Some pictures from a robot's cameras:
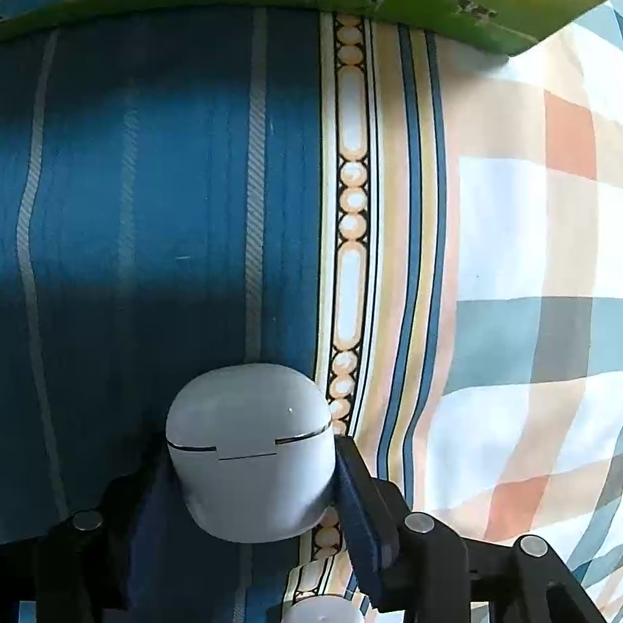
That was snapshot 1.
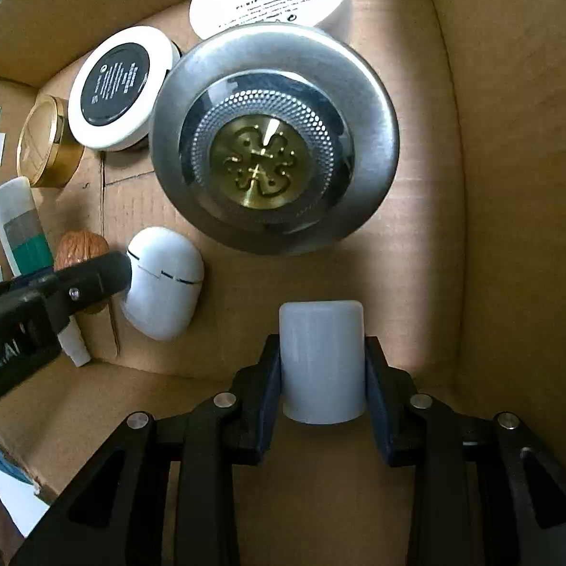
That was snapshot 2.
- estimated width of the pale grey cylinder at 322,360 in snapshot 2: 2.9cm.
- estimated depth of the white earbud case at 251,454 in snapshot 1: 9.4cm.
